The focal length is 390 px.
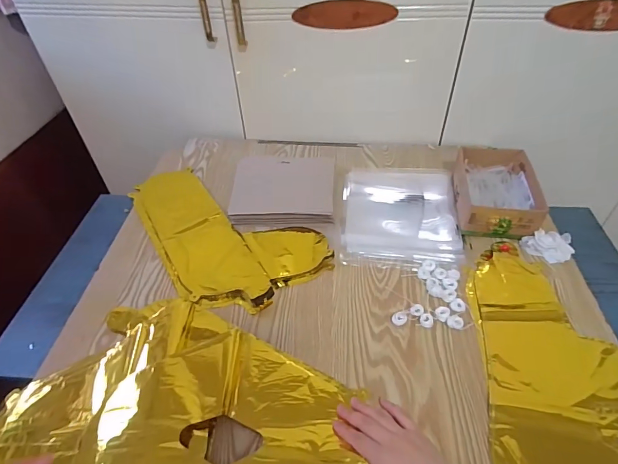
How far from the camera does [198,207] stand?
77.8 cm

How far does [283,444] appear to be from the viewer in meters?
0.462

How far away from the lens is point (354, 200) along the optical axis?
0.780 metres

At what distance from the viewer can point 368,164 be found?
86.7 cm

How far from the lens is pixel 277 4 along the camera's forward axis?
2.466 ft

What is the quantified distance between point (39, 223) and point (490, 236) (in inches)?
49.84

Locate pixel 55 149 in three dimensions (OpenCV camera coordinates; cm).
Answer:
(-77.8, -25.3, 119.2)

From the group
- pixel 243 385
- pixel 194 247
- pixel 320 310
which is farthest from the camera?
pixel 194 247

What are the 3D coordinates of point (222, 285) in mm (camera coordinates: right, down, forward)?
(-138, 86, 621)

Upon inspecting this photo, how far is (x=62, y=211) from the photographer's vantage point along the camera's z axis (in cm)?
128.2

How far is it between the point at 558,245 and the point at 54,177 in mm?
1359

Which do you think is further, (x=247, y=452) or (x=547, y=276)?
(x=547, y=276)

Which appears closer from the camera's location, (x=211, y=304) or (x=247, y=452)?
(x=247, y=452)

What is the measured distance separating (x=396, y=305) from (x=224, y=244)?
31.6 centimetres

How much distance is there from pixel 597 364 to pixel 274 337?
0.444m

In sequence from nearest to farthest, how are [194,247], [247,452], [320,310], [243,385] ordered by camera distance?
[247,452] < [243,385] < [320,310] < [194,247]

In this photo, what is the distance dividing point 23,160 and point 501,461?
1.294 meters

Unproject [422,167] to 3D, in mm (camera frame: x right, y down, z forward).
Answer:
(254, -143, 871)

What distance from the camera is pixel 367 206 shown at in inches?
30.49

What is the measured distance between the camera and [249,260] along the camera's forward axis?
0.664 meters

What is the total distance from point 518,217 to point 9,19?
1.241m

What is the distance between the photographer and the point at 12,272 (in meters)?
1.138
